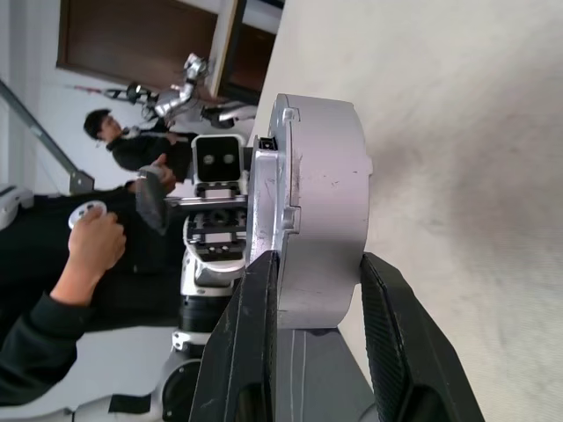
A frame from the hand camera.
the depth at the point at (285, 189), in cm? 9.2 cm
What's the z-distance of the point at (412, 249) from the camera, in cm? 22.5 cm
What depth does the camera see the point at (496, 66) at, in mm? 182 mm
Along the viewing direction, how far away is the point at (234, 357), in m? 0.064 m
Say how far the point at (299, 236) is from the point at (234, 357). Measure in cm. 3.7 cm
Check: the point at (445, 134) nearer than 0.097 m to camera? no
